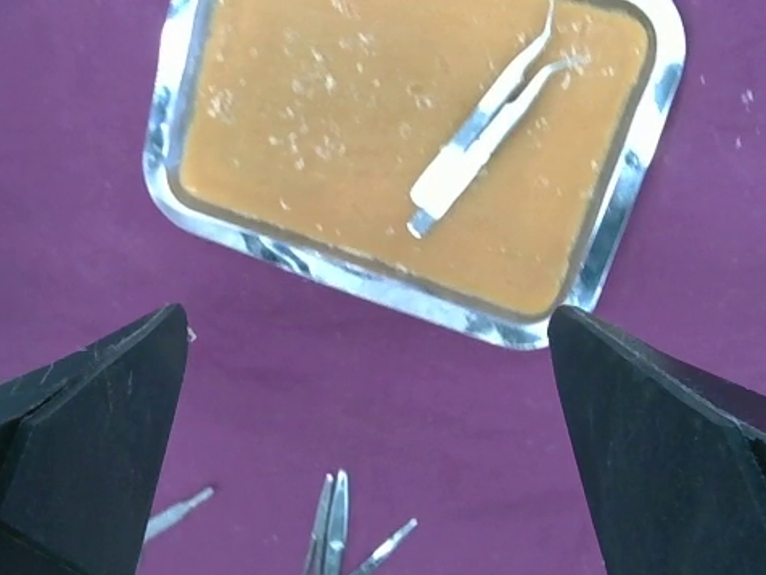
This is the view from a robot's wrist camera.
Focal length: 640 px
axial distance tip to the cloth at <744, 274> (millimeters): 103
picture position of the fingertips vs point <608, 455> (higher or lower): higher
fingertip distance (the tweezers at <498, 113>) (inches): 7.9
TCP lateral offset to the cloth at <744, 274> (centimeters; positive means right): 18.2
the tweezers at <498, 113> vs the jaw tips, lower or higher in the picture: higher
